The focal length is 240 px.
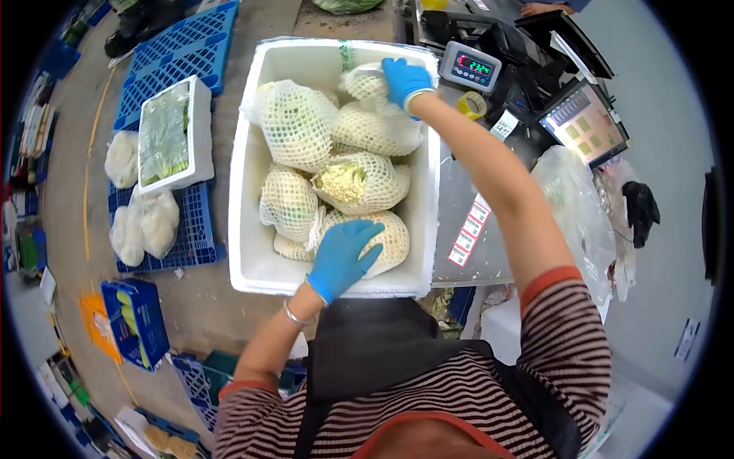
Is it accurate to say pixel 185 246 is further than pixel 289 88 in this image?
Yes

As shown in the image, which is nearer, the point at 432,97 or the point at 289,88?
the point at 432,97

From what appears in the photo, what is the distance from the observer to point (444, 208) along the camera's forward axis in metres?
0.666

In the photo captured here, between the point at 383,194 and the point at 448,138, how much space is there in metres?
0.202

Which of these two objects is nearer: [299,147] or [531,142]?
[299,147]

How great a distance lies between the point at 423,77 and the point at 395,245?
0.363m

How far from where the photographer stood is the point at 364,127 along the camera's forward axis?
0.477 m

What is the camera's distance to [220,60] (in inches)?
42.39

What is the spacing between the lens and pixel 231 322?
4.497 ft

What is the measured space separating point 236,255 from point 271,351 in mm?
218

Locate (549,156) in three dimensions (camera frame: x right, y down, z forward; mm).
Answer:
(667, -253, 613)

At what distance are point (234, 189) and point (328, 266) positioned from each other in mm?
269

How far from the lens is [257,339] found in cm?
33.5

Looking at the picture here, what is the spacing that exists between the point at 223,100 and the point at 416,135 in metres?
1.560

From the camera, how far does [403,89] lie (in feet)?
1.166

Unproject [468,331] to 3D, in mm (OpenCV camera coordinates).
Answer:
(606, 595, 1147)

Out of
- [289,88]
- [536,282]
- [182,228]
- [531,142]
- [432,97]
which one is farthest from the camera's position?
[182,228]

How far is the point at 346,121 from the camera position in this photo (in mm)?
483

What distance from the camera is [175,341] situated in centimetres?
125.8

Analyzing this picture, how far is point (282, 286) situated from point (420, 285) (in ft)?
0.990

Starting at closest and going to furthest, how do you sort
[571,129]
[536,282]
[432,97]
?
1. [536,282]
2. [432,97]
3. [571,129]

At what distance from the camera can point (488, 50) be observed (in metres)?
0.632

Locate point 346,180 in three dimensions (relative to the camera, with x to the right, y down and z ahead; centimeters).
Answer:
(-3.3, -9.7, 48.2)
